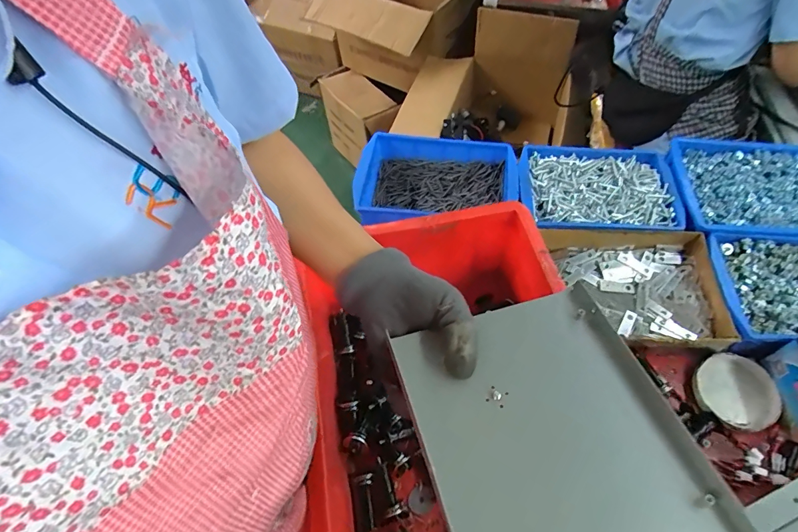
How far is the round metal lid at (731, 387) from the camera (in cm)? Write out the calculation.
Endpoints: (693, 391), (779, 392)
Real size: about 11.2 cm
Size in the image = sqrt((779 - 693)^2 + (392 - 391)^2) = 86 px
Focal length: about 420 px
Depth = focal length * real size / size in the image = 420 * 11.2 / 86 = 54.7 cm
